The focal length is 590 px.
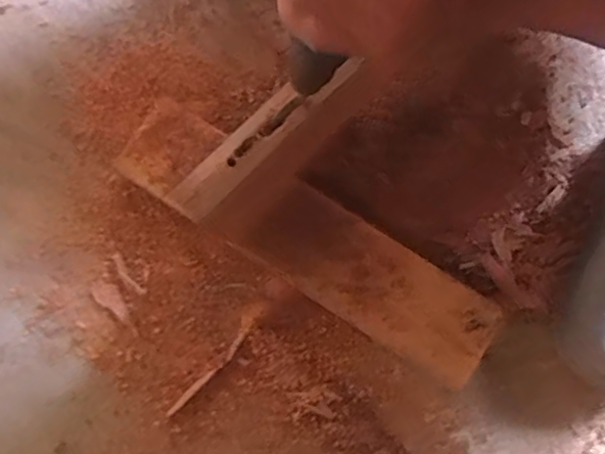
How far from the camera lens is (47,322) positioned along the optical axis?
0.532 m

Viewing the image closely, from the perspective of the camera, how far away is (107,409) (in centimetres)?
51.8

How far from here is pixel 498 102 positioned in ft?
1.897

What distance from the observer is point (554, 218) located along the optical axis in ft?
1.781

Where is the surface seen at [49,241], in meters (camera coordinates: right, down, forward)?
(-0.232, 0.014, 0.549)

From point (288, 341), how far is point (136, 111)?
26.2 cm

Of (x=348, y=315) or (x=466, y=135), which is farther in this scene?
(x=466, y=135)

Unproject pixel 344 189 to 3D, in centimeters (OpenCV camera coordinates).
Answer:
(4.0, -3.5, 54.9)

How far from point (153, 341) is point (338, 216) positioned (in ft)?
0.655

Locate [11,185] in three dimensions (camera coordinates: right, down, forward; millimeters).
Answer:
(-271, -39, 559)

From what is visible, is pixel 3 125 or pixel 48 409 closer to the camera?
pixel 48 409

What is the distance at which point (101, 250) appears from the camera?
54.5 centimetres

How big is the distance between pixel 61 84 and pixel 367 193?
31.6 cm

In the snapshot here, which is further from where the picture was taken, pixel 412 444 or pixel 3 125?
pixel 3 125

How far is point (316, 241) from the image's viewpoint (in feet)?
1.731

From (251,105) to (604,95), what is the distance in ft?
1.157

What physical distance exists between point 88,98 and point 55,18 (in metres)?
0.094

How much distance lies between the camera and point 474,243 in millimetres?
532

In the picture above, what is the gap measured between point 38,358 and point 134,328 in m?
0.086

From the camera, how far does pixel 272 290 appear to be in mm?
530

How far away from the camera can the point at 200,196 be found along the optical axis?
1.384 feet
